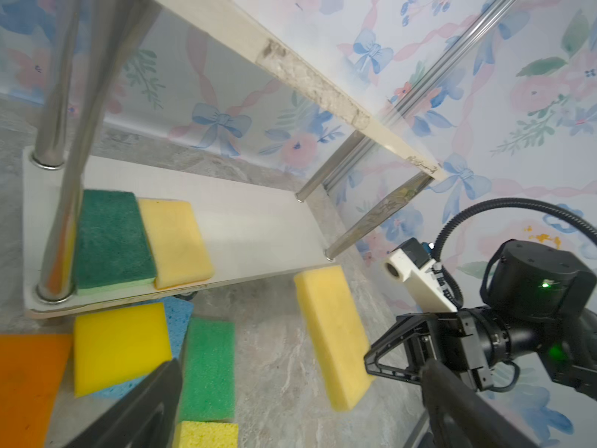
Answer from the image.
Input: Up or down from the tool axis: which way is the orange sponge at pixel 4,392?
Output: down
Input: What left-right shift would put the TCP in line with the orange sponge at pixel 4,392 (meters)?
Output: 0.255 meters left
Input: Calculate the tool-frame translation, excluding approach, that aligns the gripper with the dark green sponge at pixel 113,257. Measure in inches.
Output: 7.8 inches left; 2.3 inches down
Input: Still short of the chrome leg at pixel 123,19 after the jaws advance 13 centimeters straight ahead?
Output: no
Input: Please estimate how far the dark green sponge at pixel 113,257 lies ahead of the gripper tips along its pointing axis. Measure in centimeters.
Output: roughly 17.1 centimeters
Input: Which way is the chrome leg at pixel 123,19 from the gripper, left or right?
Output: left
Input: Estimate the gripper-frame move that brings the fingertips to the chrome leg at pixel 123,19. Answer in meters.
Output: 0.069 meters left; 0.113 meters up; 0.065 meters forward
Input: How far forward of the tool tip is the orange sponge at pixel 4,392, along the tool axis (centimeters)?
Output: roughly 7.7 centimeters
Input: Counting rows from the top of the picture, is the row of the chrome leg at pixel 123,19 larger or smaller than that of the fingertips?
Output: smaller
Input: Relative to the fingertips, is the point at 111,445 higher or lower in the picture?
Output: lower
